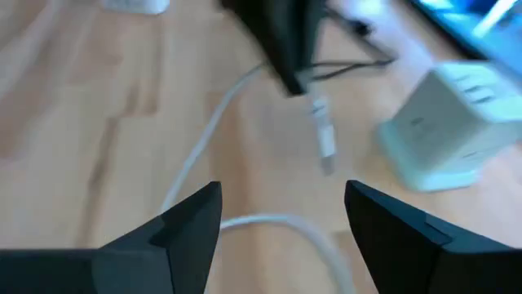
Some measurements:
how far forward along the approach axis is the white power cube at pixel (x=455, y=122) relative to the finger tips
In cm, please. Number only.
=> 9.7
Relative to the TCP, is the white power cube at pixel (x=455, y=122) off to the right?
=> yes
